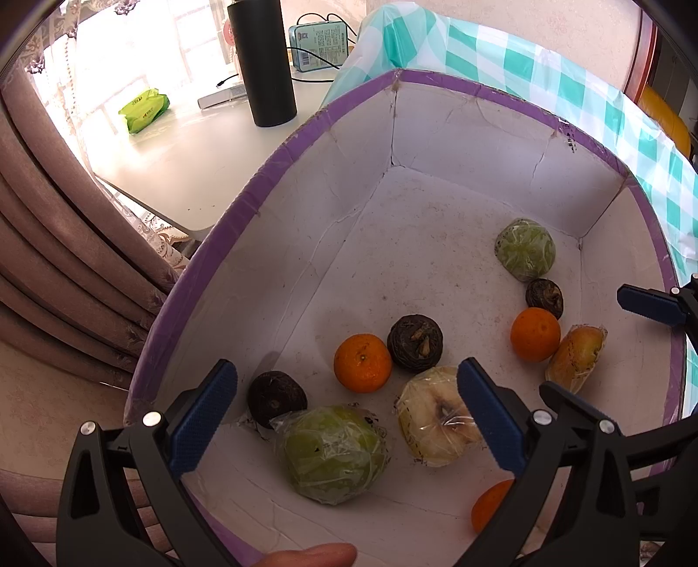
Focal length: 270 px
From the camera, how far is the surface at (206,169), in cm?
28.4 centimetres

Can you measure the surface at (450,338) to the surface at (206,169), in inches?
13.1 inches

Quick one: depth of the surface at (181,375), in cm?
9.8 centimetres

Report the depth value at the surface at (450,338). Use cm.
19.1 centimetres

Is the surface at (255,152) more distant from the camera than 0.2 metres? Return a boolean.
True

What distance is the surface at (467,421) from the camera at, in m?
0.137 metres

